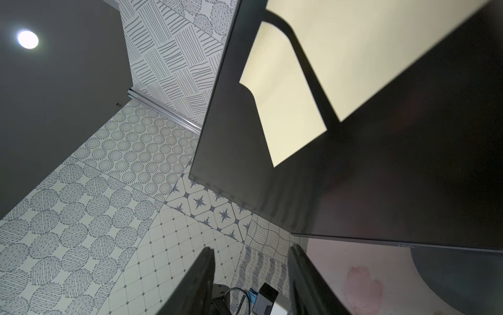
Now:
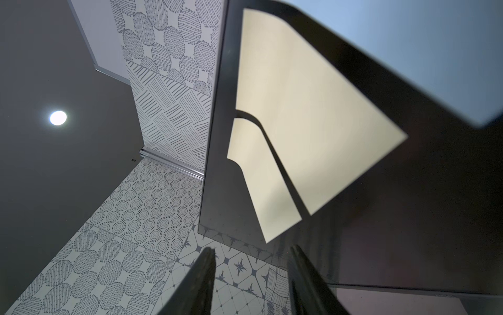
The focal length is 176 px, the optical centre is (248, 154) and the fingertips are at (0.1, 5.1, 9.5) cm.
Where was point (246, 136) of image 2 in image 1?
[268, 53]
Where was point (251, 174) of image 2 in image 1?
[267, 98]
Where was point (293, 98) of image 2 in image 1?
out of view
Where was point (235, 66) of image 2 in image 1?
out of view
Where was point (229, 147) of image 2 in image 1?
[244, 70]
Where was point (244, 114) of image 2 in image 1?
[273, 17]
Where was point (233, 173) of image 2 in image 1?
[242, 103]
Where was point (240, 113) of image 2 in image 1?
[268, 16]
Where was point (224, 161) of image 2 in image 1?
[234, 90]
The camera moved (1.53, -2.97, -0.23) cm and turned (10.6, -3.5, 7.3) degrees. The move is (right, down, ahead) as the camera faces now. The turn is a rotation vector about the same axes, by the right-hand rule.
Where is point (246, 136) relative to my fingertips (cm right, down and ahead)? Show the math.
Match in image 1: (268, 53)
Lens distortion: small, but non-square pixels can throw off triangulation
Depth ≈ 12.6 cm
Right of the camera = (x - centre x) × depth / focal length = (246 - 248) × 12.6 / 176 = -0.1 cm
Down from the camera = (y - centre y) × depth / focal length = (136 - 154) × 12.6 / 176 = -1.3 cm
Offset = (right, down, depth) - fingertips = (-0.1, -1.3, 12.6) - (0.1, 5.1, 9.5) = (-0.2, -6.4, 3.1) cm
Is that point where the fingertips would close? no
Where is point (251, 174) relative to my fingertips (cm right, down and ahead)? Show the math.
Match in image 1: (267, 98)
Lens distortion: small, but non-square pixels can throw off triangulation
Depth ≈ 14.0 cm
Right of the camera = (x - centre x) × depth / focal length = (251 - 248) × 14.0 / 176 = 0.2 cm
Down from the camera = (y - centre y) × depth / focal length = (174 - 154) × 14.0 / 176 = 1.6 cm
Offset = (right, down, depth) - fingertips = (0.2, 1.6, 14.0) - (0.1, 5.1, 9.5) = (0.1, -3.5, 4.5) cm
Is that point where the fingertips would close? no
